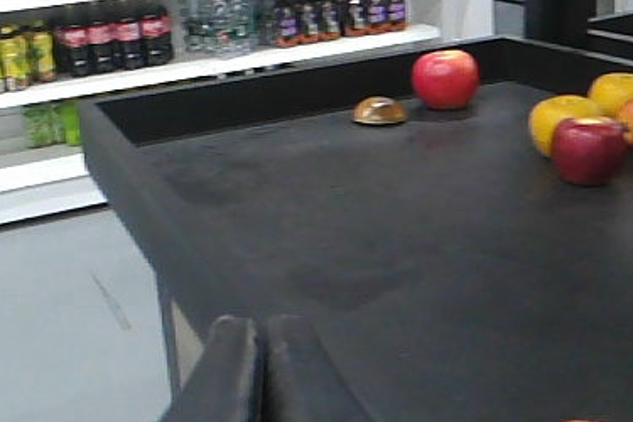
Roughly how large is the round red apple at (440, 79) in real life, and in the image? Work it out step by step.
Actual span ≈ 9.4 cm
Edges: (412, 79), (478, 79)
Span in the image = 478 − 412 = 66 px
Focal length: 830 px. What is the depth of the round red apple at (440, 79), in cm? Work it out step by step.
Distance from the camera = focal length × actual span / span in the image = 830 × 9.4 / 66 = 118.2 cm
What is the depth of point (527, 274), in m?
0.741
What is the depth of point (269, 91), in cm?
124.4
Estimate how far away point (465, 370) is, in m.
0.610
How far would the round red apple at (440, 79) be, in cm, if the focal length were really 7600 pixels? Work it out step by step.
Distance from the camera = focal length × actual span / span in the image = 7600 × 9.4 / 66 = 1082.4 cm
